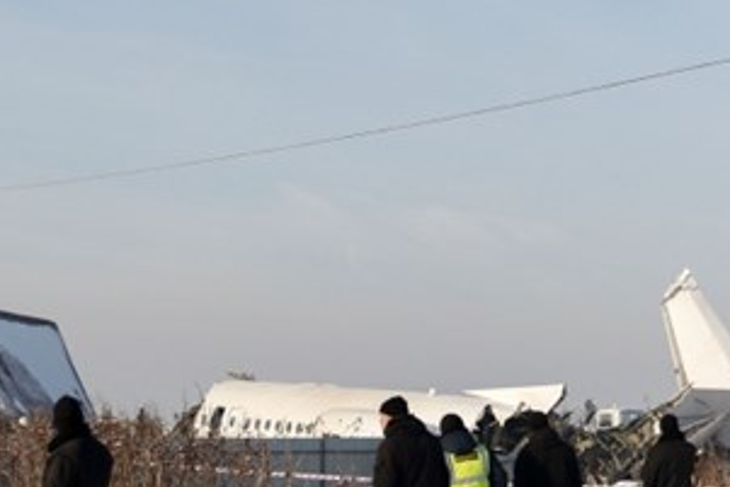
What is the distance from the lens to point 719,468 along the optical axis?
46.3ft

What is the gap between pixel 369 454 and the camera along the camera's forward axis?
1033 inches

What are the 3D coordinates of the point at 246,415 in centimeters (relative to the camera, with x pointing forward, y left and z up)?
(3830, 273, -397)

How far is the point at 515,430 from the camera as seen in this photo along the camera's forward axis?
31016 mm

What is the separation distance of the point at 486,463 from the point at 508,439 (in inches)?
764

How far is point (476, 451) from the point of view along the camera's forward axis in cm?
1279

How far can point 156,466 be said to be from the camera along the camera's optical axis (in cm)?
1518

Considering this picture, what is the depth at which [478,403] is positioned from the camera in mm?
36037

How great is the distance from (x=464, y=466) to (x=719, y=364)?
35.2 meters

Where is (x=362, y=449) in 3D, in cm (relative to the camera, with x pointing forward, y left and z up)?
(2614, 3, -325)

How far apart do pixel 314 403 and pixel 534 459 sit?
24.7 m

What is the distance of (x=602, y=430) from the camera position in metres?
38.8

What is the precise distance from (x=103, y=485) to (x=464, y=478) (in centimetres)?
362

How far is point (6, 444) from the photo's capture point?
1552 centimetres

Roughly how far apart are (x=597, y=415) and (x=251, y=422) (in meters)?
10.5

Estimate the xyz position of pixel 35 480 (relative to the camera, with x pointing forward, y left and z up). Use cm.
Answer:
(1492, 294, -212)

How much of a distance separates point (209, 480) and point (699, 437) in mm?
24138

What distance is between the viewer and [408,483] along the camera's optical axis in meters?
11.5
